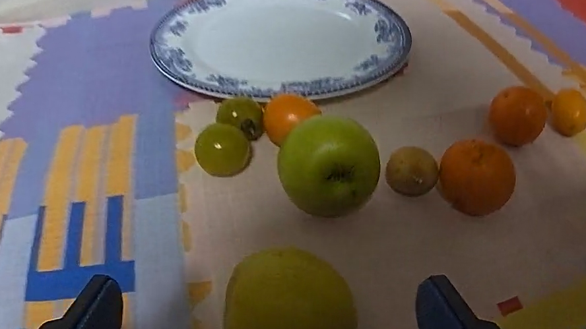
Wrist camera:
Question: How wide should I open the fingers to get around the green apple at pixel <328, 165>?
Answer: 49 millimetres

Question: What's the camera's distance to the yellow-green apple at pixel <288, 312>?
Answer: 123 millimetres

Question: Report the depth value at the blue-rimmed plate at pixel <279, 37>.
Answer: 334 millimetres

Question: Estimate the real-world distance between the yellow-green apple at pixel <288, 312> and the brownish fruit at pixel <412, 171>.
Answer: 111 millimetres

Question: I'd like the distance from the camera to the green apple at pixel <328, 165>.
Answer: 178 millimetres

